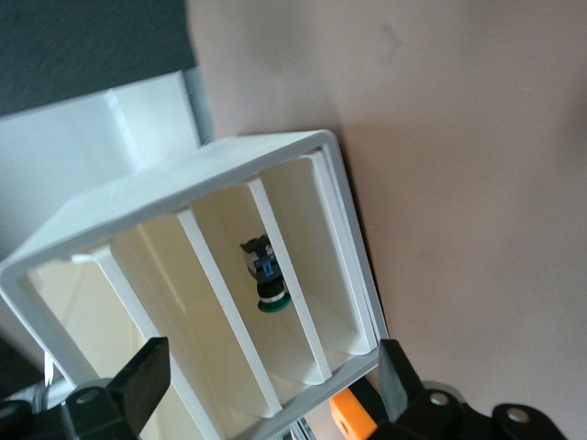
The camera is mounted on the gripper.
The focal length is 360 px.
Q1. In this image, how far are the gripper's fingertips from the green-capped button at (266, 277)? No need to be exact.
A1. Distance from the fingertips to the green-capped button at (266, 277): 8 inches.

